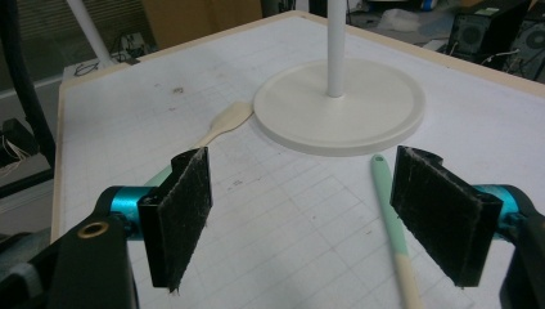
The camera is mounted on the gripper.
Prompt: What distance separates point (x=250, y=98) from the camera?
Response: Approx. 38.9 centimeters

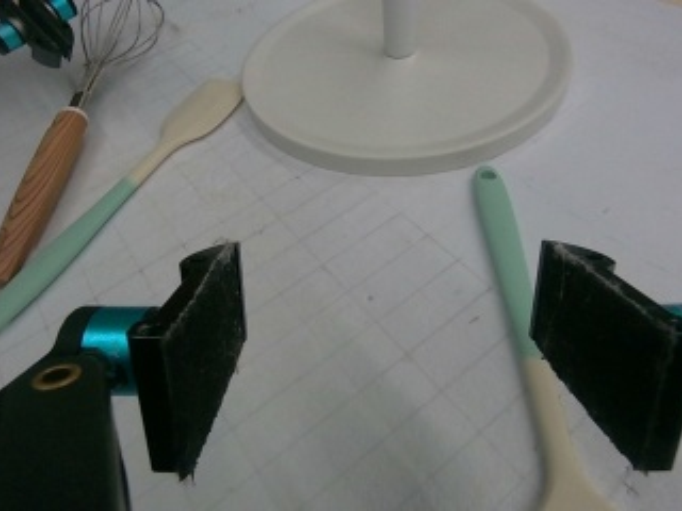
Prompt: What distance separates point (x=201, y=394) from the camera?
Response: Approx. 7.9 centimeters

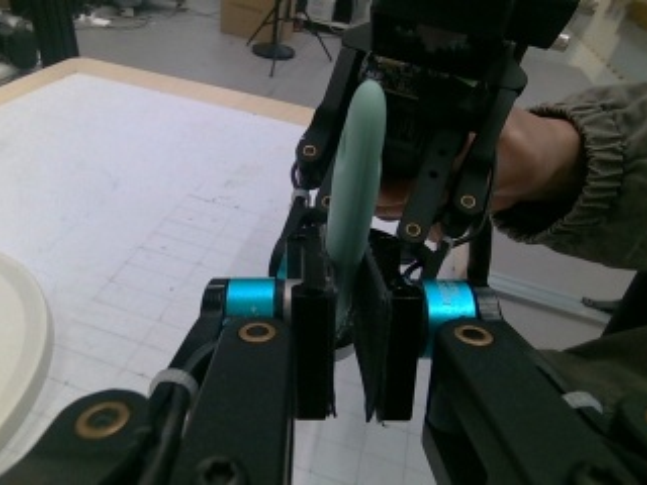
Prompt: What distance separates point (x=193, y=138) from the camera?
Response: Approx. 47.2 centimeters

